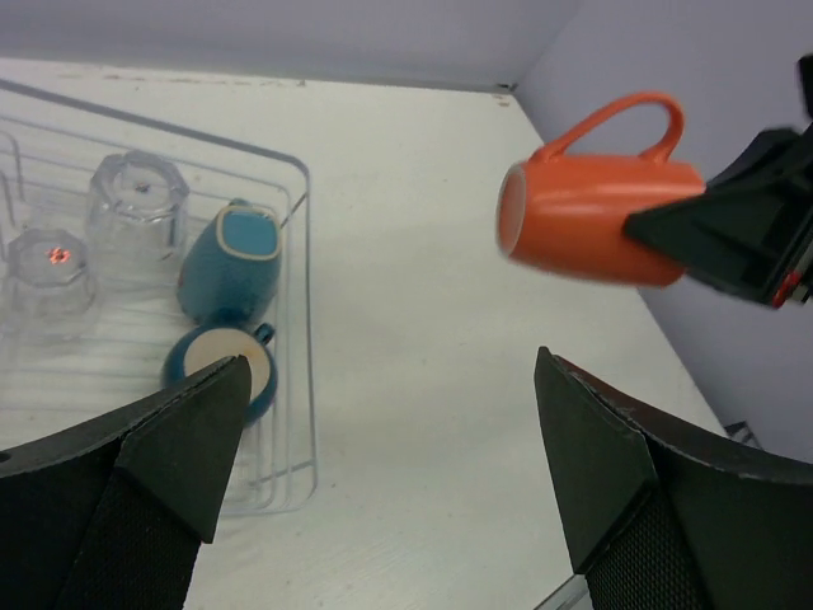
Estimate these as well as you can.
### If a laser pointer held at the orange cup at column 591, row 216 put its dot on the blue cup at column 231, row 261, in which direction across the image was it shining, left or right?
1) left
2) right
1)

### If the image centre were the origin and the x-axis pointed right, would the blue cup at column 231, row 261's x value be negative or positive?
1) negative
2) positive
1)

